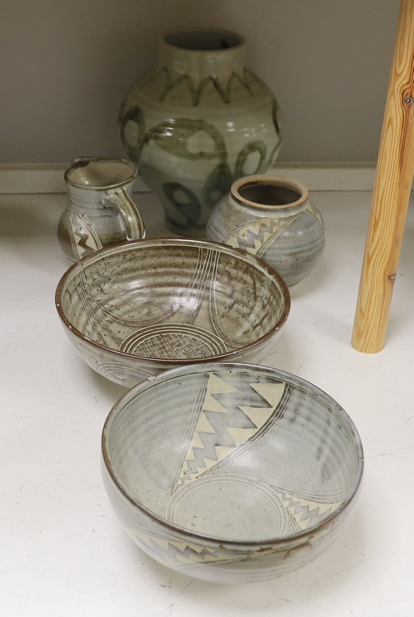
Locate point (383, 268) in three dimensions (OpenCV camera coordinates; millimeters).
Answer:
(279, -63, 1011)

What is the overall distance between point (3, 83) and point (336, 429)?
1.11 m

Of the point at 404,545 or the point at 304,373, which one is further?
the point at 304,373

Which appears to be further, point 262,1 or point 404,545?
point 262,1

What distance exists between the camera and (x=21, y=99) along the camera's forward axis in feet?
4.79

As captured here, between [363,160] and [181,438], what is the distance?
1.06 m

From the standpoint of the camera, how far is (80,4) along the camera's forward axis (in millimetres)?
1368

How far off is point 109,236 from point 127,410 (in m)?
0.47

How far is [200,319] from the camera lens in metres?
1.08

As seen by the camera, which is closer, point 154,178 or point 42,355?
point 42,355

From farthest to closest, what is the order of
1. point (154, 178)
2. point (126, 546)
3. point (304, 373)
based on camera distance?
point (154, 178) → point (304, 373) → point (126, 546)

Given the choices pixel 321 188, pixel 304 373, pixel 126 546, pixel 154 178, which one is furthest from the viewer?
pixel 321 188

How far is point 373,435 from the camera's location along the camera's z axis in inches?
35.9

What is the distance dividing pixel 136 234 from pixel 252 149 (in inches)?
11.2

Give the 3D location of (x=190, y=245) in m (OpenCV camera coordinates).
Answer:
(-0.03, -0.11, 1.10)

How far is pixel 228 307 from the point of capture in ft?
3.53

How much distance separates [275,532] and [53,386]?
420 mm

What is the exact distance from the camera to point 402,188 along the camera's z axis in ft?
3.10

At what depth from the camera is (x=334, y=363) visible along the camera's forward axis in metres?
1.05

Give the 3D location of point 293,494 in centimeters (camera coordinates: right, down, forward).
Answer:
(10, 23, 78)

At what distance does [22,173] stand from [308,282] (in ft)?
2.42

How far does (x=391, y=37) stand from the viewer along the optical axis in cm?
146

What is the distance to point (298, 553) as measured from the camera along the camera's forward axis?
1.94 ft
